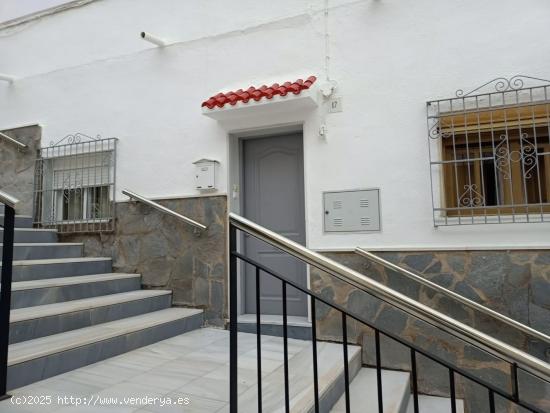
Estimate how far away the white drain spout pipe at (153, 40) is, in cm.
424.6
